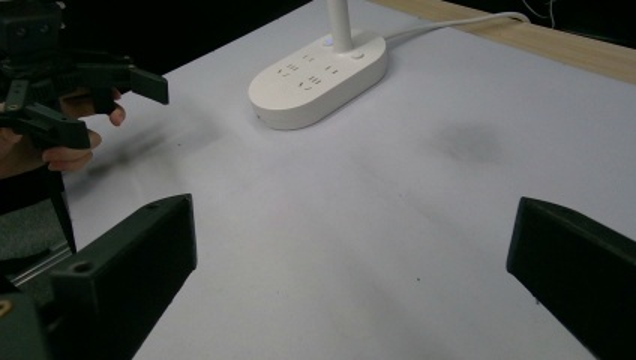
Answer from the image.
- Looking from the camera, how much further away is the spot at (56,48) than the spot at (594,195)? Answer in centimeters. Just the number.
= 4.9
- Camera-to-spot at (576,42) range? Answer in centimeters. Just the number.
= 39.1
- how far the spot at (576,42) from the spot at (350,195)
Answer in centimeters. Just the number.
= 35.3
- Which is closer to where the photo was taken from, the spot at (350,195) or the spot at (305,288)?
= spot at (305,288)
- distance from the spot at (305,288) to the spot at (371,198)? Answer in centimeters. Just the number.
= 9.3
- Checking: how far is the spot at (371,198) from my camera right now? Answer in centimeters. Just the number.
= 28.0
